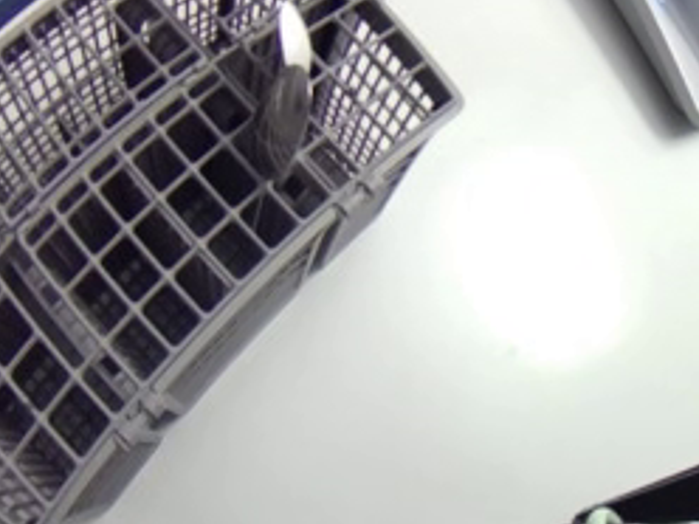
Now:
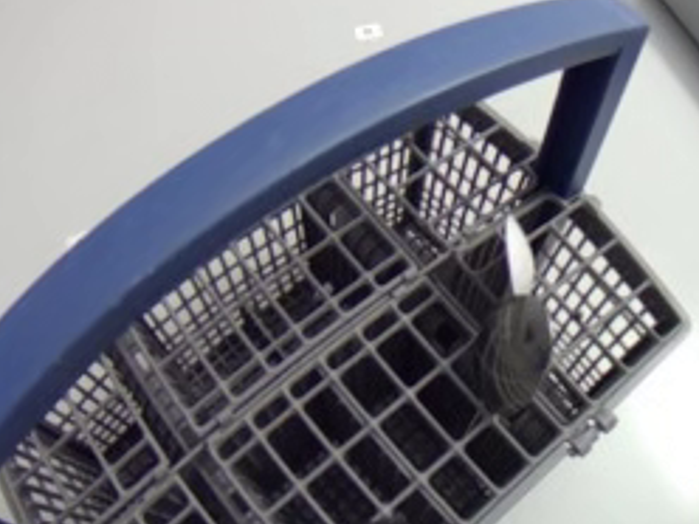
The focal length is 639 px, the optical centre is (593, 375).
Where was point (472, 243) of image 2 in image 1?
[259, 34]
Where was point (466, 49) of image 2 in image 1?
out of view
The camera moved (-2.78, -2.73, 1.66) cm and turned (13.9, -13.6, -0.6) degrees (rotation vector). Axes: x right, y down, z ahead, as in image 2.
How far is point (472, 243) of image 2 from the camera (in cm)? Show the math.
Match in image 1: (259, 34)
Lens distortion: too large to triangulate
Estimated depth ≈ 20.7 cm
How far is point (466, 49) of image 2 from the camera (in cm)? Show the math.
Match in image 1: out of view, so can't triangulate
Estimated depth ≈ 11.4 cm
